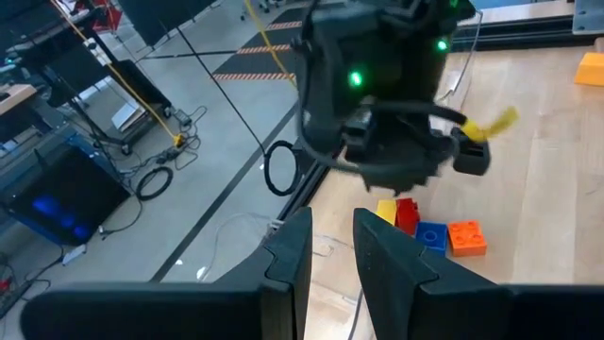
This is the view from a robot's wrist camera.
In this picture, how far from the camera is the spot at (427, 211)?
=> 37.7 centimetres
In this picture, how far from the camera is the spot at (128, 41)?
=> 447.1 centimetres
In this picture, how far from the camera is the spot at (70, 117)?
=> 275.2 centimetres
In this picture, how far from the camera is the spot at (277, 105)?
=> 235.9 centimetres
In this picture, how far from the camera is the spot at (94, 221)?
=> 203.0 centimetres
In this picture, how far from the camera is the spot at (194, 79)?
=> 333.2 centimetres
